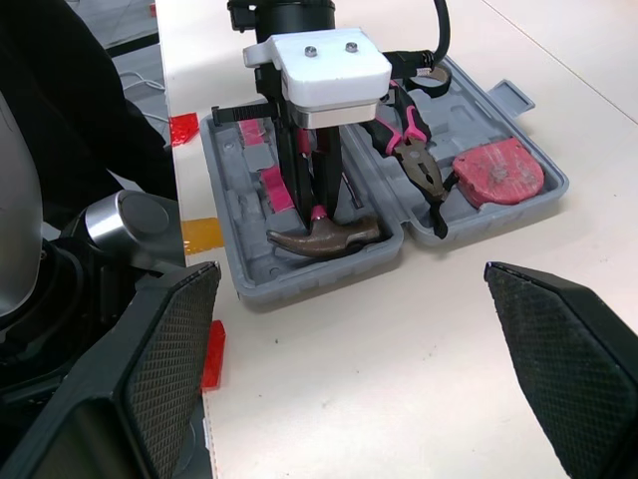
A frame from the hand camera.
> Distance to the pliers at (414, 150) exceeds distance to the tool case at (308, 283) by how much? Measure in centimetres. Round it. Answer in JSON.
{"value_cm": 6}
> How far is it from the tool case at (308, 283) over to pixel (313, 120)? Measure in centimetres. Round it. Answer in JSON.
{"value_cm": 11}
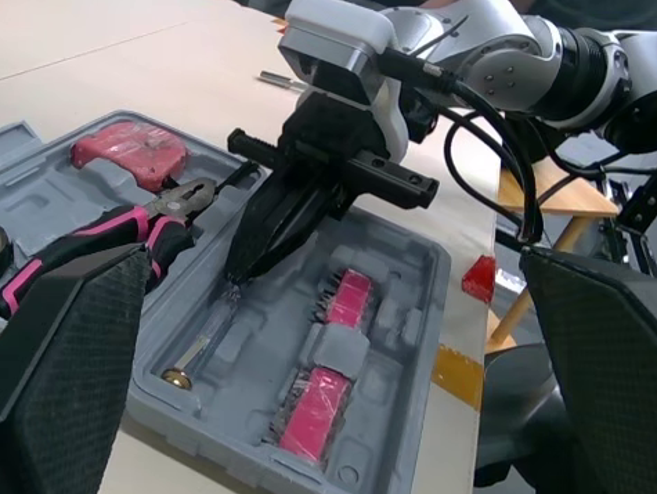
> How far is it from pixel (192, 6) over to pixel (217, 403)? Measure in centimetres. Round it. Answer in JSON.
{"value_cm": 63}
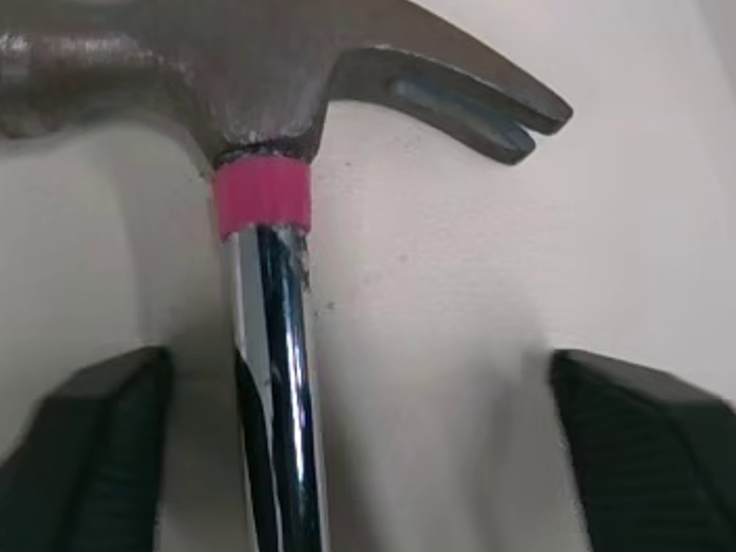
> How far is it from pixel (245, 274) over to pixel (228, 111)? Measure in centimetres. Round it. Answer in JSON.
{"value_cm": 2}
